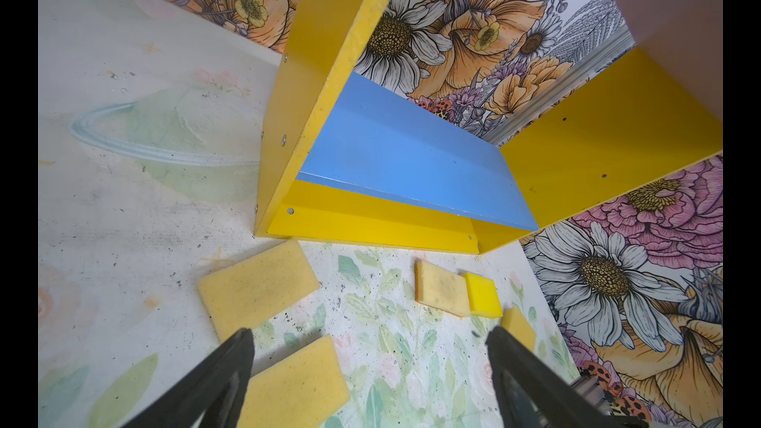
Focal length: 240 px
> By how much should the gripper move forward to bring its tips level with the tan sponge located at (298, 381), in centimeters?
Something like 8.7 cm.
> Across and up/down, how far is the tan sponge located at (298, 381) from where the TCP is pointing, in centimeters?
Just 7.5 cm left and 17.8 cm down.
